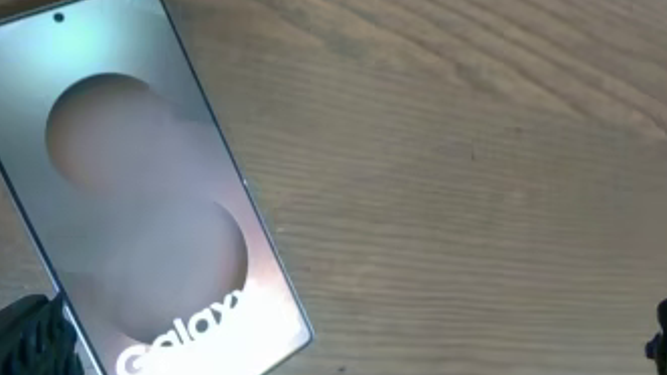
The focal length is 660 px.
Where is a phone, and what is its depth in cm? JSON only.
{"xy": [77, 81], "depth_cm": 23.6}
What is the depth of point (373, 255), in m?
0.308
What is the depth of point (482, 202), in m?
0.351
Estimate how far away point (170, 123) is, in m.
0.253
